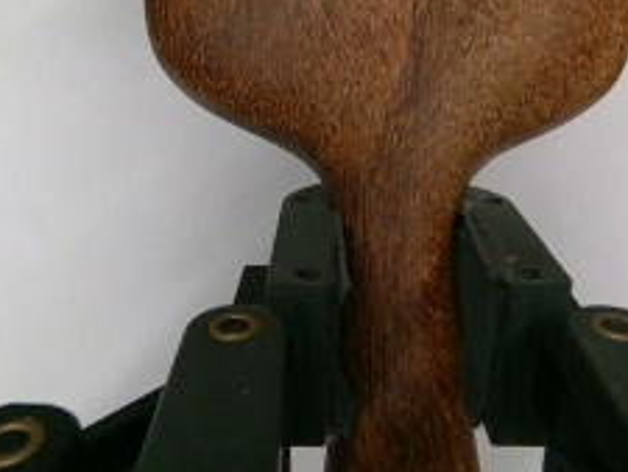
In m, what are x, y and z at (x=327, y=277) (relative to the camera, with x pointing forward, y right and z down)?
(0.072, 0.002, 0.005)

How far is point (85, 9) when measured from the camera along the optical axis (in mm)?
221

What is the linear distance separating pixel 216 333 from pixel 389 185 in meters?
0.031

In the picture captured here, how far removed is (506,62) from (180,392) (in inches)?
2.34

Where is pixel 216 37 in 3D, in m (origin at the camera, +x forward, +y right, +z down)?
(0.086, -0.014, -0.028)

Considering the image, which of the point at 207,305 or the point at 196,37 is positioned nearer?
the point at 196,37

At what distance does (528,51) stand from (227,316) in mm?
54

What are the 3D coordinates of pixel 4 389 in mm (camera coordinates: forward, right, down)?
(169, -83, 42)

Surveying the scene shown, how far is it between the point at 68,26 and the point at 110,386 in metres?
0.128

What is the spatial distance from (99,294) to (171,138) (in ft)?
0.180

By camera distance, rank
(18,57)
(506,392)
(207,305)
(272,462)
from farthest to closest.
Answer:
(18,57)
(207,305)
(506,392)
(272,462)

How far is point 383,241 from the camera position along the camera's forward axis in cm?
8.4

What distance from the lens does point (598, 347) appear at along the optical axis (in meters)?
0.065

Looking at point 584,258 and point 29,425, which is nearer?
point 29,425

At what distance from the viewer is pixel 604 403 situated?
2.33 inches

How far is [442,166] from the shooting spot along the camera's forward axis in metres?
0.083

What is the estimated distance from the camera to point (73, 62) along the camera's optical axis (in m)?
0.211

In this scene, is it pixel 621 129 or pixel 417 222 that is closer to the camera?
pixel 417 222

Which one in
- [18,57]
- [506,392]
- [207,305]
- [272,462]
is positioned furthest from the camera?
[18,57]

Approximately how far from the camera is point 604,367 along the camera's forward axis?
0.062 meters

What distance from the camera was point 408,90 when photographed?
8.2 cm

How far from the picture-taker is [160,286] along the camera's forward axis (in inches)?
7.05

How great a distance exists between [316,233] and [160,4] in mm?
40
